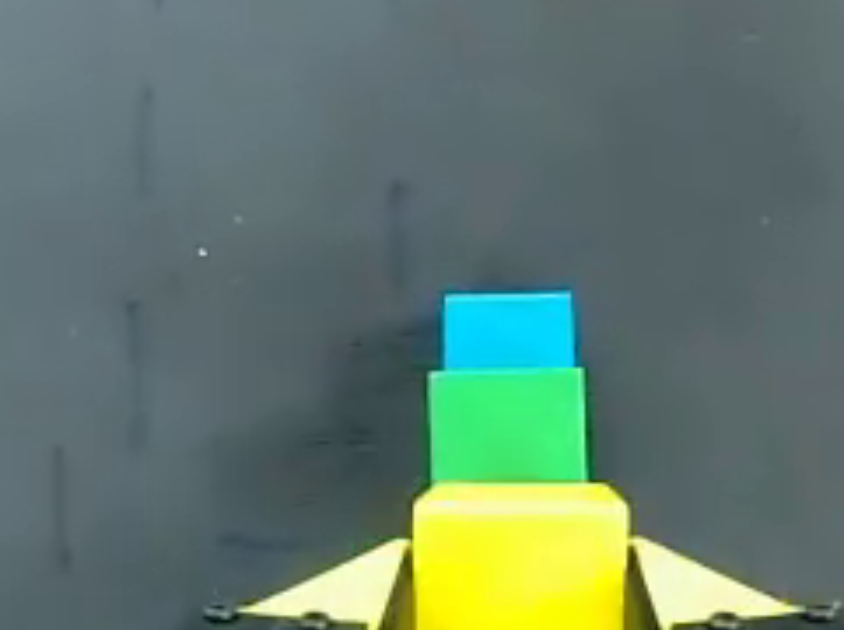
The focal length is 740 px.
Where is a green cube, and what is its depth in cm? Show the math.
Position in the image: (502, 428)
Opposite edges: (432, 425), (583, 425)
Size in pixels = 583 - 432 = 151 px
True size ≈ 2.9 cm
Depth = focal length · true size / size in pixels = 740 · 2.9 / 151 = 14.2 cm
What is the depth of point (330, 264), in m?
0.206
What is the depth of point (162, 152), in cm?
21.3
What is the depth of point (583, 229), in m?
0.207
